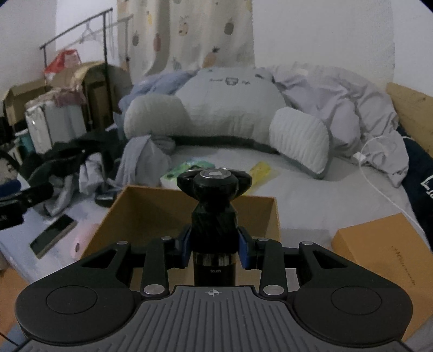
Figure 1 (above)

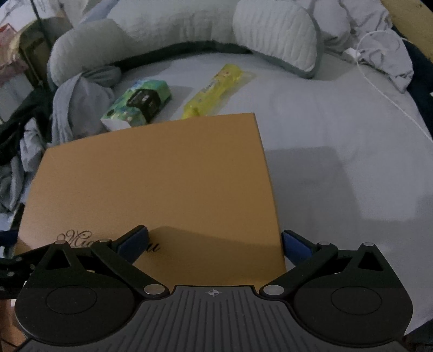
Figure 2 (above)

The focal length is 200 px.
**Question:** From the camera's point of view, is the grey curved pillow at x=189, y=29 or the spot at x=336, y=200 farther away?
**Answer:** grey curved pillow at x=189, y=29

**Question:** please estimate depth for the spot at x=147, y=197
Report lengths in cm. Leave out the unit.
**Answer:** 15.1

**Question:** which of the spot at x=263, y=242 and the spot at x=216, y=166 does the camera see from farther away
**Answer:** spot at x=216, y=166

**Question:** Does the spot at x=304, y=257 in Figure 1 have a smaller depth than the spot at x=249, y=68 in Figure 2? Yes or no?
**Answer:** yes

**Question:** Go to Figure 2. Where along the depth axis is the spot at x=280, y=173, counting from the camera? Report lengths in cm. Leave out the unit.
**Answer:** 29.9

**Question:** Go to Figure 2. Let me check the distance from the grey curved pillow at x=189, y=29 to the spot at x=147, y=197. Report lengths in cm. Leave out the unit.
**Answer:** 49.9

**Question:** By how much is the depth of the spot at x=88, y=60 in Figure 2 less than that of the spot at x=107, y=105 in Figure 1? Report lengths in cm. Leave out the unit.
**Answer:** 99.5

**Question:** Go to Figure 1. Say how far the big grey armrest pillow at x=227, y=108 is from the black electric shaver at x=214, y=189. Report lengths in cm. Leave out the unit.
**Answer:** 62.9

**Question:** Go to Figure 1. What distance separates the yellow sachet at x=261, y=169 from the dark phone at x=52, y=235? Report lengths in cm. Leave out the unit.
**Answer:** 62.3

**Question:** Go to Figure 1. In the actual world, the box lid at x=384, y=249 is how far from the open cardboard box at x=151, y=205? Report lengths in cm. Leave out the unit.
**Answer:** 50.4

